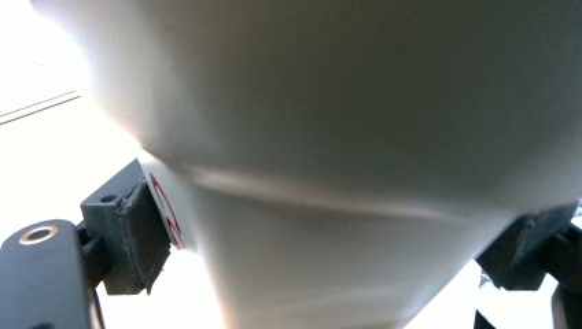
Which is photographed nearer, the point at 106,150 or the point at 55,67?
the point at 106,150

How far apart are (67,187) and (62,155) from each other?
33 mm

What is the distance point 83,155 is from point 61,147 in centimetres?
1.9

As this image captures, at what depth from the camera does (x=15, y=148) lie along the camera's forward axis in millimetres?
192

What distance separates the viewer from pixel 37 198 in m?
0.162

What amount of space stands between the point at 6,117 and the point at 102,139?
0.234ft

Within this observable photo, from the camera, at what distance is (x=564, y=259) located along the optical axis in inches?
2.84

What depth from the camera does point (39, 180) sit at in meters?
0.173

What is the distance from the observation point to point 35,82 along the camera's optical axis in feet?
0.751

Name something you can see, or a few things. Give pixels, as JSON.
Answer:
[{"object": "cup", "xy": [342, 137]}]

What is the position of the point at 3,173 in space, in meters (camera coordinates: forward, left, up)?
(0.174, 0.169, -0.005)

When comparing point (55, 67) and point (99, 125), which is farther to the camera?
point (55, 67)

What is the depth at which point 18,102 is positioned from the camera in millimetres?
211

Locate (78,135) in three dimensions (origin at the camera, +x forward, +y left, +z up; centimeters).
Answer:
(20.8, 15.0, 2.1)

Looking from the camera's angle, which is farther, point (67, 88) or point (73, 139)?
point (67, 88)

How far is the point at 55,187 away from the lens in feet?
0.556

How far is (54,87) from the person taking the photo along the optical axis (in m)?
0.227
